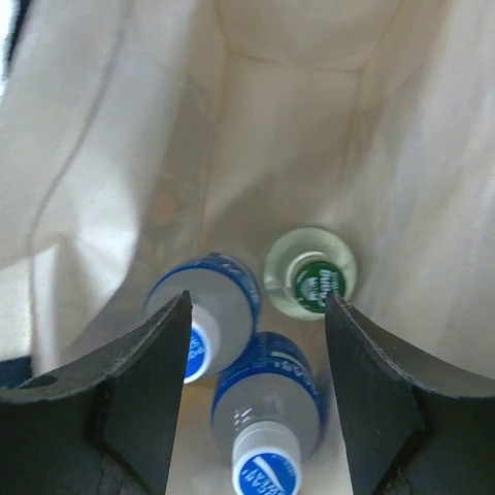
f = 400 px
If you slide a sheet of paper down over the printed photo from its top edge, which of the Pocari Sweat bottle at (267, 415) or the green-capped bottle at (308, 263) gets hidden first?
The green-capped bottle.

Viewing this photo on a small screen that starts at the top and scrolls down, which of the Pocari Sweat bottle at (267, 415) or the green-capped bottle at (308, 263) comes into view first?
The green-capped bottle.

